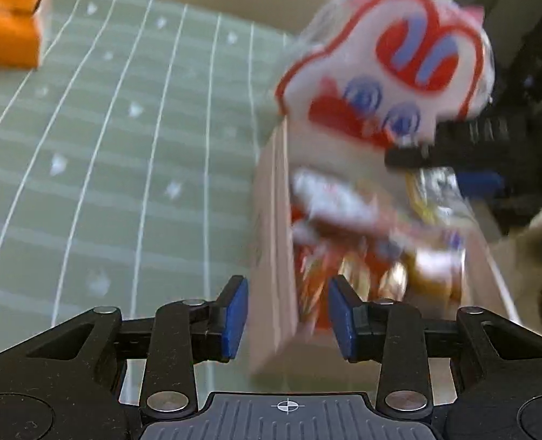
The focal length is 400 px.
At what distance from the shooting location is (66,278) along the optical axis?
240 mm

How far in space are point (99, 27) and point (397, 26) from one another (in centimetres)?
36.4

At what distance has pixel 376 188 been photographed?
1.161ft

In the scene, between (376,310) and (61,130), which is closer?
(376,310)

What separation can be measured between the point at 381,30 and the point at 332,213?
0.179 m

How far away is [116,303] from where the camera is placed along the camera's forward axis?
0.246 metres

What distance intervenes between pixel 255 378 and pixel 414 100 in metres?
0.285

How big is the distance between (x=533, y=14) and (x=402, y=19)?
2987mm

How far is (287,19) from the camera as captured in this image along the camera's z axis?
0.770 meters

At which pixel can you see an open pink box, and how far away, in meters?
[275,230], 0.265 meters

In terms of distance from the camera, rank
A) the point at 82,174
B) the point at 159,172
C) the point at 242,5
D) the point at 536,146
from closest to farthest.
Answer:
the point at 536,146 → the point at 82,174 → the point at 159,172 → the point at 242,5

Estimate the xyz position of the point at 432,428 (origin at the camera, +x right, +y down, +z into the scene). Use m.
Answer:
(0.026, 0.035, 0.056)

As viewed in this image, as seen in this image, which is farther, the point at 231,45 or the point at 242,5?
the point at 242,5

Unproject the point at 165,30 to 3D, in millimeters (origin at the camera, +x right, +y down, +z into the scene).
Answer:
(-142, -246, 476)

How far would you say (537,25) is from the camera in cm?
228.9

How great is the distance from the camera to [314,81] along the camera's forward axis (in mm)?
372

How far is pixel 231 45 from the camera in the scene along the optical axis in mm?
503

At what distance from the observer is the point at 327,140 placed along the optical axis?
34.2 centimetres
